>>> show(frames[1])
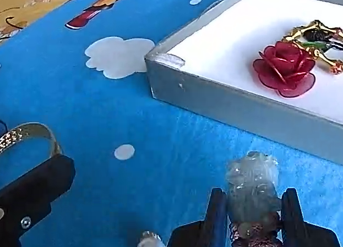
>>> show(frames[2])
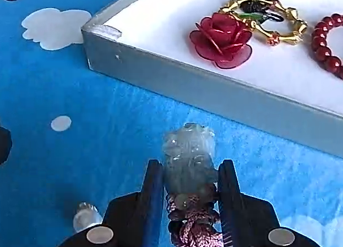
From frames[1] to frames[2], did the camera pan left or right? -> right
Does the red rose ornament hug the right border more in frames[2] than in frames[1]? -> no
